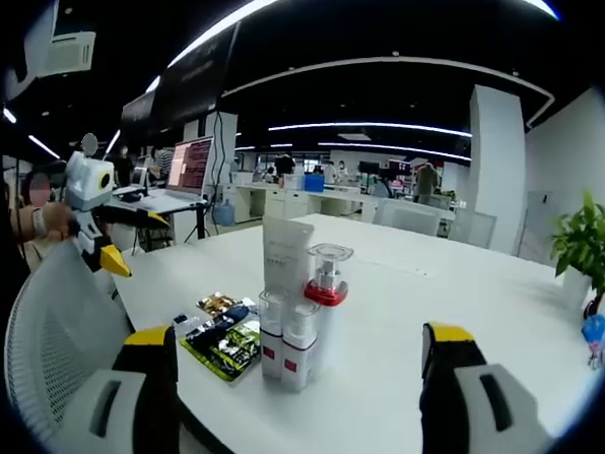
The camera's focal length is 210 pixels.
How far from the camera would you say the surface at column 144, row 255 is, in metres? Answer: roughly 0.515 m
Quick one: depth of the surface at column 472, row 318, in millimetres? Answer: roughly 305 mm
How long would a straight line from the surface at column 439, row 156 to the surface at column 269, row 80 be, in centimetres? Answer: roughly 435.2 cm
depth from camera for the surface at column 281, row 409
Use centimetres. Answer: roughly 16.5 cm
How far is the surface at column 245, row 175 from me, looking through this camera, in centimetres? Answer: roughly 378.9 cm
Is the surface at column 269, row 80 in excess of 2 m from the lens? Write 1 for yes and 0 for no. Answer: 1
